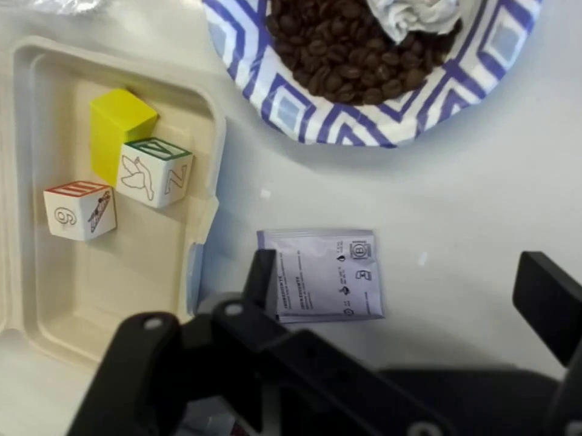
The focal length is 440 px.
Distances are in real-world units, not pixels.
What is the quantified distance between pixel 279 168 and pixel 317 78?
0.209 feet

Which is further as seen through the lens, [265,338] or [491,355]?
[491,355]

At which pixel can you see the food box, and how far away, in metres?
(120,279), 0.335 metres

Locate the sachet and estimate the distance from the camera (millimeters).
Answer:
(328,279), 277 millimeters

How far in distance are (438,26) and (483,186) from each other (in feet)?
0.277

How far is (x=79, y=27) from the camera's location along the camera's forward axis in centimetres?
28.5

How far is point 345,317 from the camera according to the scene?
0.285 m

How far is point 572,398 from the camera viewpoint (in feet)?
0.242

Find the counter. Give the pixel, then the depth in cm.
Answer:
(465, 194), 23.6 cm

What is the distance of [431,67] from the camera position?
0.697 ft

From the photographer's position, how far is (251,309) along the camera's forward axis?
0.116 meters

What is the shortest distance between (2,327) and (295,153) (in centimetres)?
26.8

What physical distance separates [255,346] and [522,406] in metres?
0.054

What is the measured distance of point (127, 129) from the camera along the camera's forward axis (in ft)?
0.859

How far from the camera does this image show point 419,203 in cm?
24.7

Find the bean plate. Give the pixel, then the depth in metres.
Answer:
(368, 123), 0.211 metres

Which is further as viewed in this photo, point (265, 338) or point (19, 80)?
point (19, 80)

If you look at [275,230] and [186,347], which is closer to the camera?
[186,347]

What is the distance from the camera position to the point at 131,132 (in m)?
0.265

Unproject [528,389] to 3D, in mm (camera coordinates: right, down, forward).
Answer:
(48, 35, 87)

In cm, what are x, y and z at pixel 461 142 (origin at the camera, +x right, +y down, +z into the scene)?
(8.9, -4.0, 22.9)
